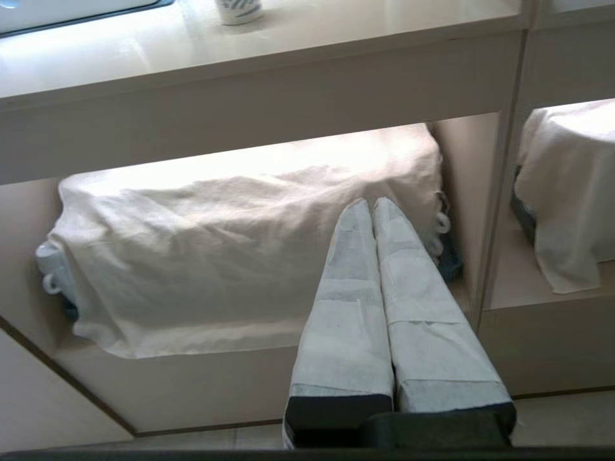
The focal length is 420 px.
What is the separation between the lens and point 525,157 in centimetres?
75.7

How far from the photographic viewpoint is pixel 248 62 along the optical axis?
1.433 ft

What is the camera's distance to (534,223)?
81.4 cm

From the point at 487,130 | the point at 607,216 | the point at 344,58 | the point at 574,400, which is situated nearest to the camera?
the point at 344,58

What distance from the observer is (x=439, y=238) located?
2.460 ft

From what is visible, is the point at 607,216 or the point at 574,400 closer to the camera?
the point at 607,216

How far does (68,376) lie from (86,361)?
3.63 inches

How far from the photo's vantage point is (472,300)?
72.1 cm

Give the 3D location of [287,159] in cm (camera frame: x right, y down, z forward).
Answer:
(-3.6, -13.6, 80.8)

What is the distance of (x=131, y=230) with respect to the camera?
0.798 meters

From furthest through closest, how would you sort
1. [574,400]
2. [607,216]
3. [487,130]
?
[574,400] → [607,216] → [487,130]

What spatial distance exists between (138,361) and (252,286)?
287 millimetres

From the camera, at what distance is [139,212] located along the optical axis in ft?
2.653

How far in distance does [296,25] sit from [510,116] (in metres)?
0.274

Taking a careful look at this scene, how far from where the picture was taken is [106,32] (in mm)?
609

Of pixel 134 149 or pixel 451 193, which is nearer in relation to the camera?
pixel 134 149

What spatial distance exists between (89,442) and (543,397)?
114.5 cm

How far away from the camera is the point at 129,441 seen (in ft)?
3.557

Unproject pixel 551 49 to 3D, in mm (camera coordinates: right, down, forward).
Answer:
(257, -191, 421)

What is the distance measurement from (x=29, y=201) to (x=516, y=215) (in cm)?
98.7

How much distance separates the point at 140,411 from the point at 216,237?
0.531 m

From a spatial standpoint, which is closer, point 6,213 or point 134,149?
point 134,149

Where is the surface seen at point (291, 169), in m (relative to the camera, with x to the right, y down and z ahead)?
(-0.028, -0.114, 0.788)
